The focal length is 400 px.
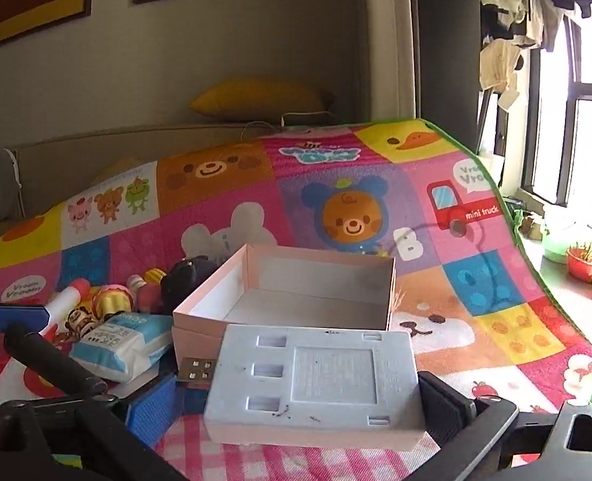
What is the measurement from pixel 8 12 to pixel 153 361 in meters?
1.933

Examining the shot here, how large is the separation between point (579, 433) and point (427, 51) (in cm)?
109.5

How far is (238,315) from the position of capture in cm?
47.4

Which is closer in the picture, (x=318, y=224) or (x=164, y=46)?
(x=318, y=224)

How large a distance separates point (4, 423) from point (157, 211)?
589mm

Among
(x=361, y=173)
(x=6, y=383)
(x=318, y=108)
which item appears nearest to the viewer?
(x=6, y=383)

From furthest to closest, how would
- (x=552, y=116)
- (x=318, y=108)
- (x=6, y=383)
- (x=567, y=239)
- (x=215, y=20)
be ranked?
(x=552, y=116) → (x=567, y=239) → (x=215, y=20) → (x=318, y=108) → (x=6, y=383)

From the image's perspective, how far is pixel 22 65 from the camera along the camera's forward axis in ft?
4.546

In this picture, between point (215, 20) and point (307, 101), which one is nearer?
point (307, 101)

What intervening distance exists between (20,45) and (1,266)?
55.62 inches

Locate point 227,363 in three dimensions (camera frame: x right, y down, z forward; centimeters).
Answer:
(-2.3, 4.1, 12.9)

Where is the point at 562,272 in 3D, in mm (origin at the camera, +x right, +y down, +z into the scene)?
(1543, 147, 1968)

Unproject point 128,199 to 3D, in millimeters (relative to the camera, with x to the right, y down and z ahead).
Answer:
(-282, -74, 641)

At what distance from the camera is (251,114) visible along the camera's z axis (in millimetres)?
1164

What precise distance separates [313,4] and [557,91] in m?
2.443

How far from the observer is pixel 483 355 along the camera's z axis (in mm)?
406

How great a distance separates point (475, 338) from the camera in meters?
0.434

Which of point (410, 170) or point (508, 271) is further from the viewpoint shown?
point (410, 170)

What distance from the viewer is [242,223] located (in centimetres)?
59.4

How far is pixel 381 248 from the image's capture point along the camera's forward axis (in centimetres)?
57.0

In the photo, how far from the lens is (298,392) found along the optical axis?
117 millimetres

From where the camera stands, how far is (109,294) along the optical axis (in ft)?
1.434

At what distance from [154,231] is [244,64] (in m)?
0.959
